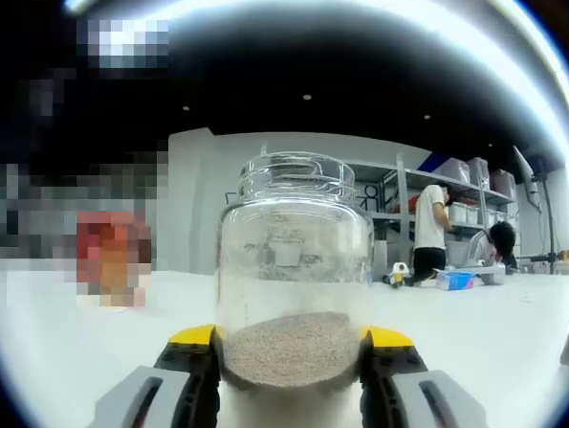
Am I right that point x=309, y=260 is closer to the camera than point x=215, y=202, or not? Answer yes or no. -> yes
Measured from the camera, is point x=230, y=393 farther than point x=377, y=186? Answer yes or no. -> no
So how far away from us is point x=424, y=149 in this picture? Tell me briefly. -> Maybe 2.69 m.
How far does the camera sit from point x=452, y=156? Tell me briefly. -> Looks like 2.59 m.
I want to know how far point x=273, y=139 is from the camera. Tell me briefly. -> Depth: 2.79 m.
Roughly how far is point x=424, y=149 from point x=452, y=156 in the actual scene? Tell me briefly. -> Somewhere around 0.67 m.
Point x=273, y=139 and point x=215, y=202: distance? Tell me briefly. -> They're about 1.21 m apart.
